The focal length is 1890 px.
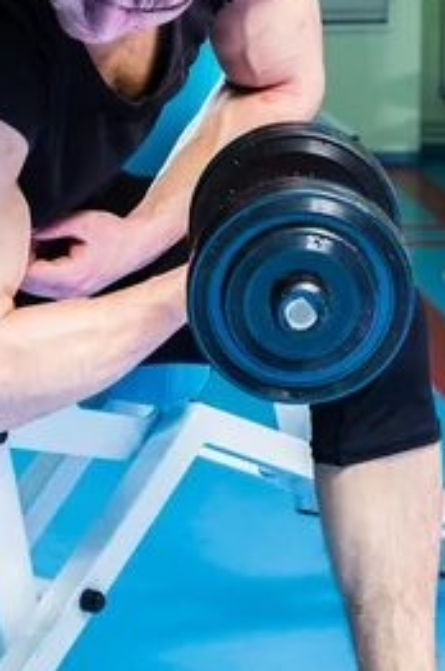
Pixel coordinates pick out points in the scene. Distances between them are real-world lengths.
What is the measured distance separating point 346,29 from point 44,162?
6.30 metres

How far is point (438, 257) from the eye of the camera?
5.55 m

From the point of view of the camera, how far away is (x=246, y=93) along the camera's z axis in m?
2.01

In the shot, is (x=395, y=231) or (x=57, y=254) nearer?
(x=395, y=231)

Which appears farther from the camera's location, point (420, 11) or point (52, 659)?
point (420, 11)

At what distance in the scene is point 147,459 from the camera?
2.07 metres

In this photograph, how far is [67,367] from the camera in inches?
64.6

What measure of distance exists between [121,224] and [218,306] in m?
0.38

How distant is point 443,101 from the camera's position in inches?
326

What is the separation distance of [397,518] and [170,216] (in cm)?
38

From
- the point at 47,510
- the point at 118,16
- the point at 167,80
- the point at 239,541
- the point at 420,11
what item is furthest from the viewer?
the point at 420,11

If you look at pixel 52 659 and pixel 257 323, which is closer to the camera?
pixel 257 323

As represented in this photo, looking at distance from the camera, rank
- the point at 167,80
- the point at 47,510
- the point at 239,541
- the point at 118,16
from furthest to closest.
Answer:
the point at 239,541
the point at 47,510
the point at 167,80
the point at 118,16

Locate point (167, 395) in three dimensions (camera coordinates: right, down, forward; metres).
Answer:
(-0.06, 0.07, 2.07)

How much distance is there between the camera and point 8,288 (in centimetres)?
162

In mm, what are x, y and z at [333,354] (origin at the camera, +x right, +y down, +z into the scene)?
(89, 15, 1528)

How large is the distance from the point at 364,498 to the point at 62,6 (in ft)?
2.04

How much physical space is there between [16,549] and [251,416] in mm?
1685

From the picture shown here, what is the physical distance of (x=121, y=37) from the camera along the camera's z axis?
5.54 feet

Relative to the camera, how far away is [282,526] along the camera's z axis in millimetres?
3045

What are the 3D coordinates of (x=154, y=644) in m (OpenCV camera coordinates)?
(-0.09, 0.41, 2.50)

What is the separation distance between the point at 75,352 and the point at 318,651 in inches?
37.4

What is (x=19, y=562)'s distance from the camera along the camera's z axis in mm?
2069
